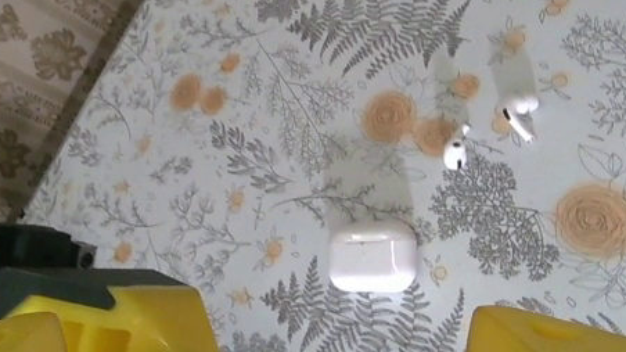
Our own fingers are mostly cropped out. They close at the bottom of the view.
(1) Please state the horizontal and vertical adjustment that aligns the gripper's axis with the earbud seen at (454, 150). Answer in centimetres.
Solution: 12.3 centimetres right / 8.3 centimetres down
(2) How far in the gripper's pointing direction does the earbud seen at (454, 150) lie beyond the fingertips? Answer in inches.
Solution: 9.1 inches
